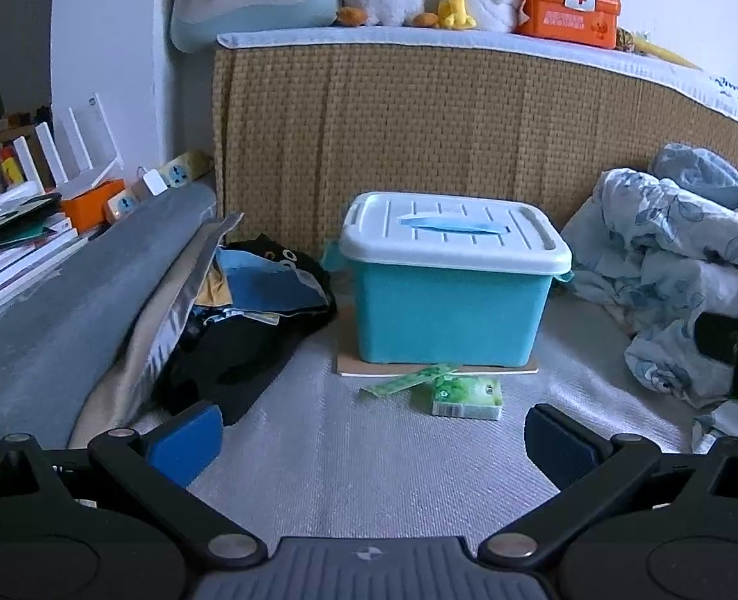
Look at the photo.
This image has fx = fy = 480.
In terms of depth, which comes first from the camera: the point at [536, 294] or the point at [30, 151]? The point at [536, 294].
Let me know the depth of the point at [518, 79]. 72.6 cm.
Along the viewing direction, how far away is the point at [424, 305]? 53.7 cm.
Which of the point at [669, 27] and the point at [337, 467] is at the greater distance from the camera? The point at [669, 27].
I'm checking: the point at [592, 294] further than 140 cm from the camera? Nope.
